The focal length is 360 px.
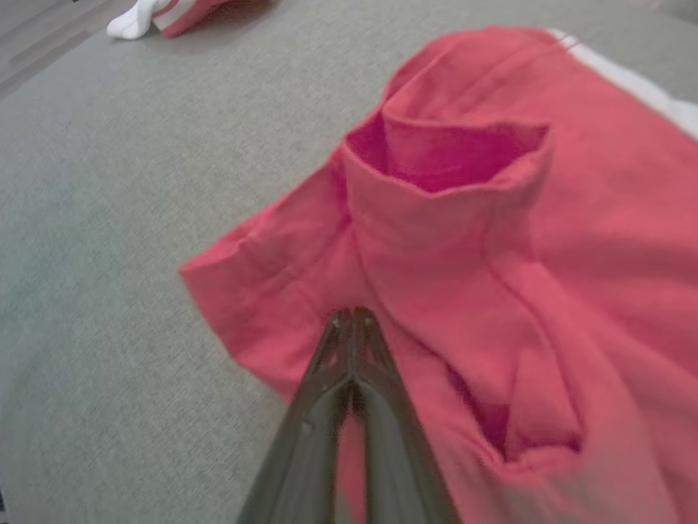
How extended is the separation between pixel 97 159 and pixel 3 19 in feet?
8.09

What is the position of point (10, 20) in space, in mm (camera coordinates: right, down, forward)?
(-1647, -1179, 1720)

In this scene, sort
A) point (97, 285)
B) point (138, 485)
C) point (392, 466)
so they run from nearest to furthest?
point (392, 466)
point (138, 485)
point (97, 285)

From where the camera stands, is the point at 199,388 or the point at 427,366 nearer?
the point at 427,366

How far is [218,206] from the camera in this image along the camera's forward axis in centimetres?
18.7

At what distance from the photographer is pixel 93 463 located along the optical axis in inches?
5.46

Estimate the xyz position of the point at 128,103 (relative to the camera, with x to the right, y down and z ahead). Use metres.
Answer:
(-0.162, -0.116, 0.268)

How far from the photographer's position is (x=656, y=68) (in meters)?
0.19

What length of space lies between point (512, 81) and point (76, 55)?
428mm

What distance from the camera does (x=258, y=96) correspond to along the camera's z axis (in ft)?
0.76

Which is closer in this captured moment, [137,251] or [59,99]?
[137,251]

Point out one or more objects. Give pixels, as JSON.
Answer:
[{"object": "red cloth", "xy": [536, 240]}]

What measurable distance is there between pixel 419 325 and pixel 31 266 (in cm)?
24.1

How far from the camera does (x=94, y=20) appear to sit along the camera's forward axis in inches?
57.17

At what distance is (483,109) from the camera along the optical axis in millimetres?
108

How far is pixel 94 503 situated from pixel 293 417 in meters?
0.13

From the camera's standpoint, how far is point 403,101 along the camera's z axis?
0.351 ft

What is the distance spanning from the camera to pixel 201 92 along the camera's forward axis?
24.9 centimetres
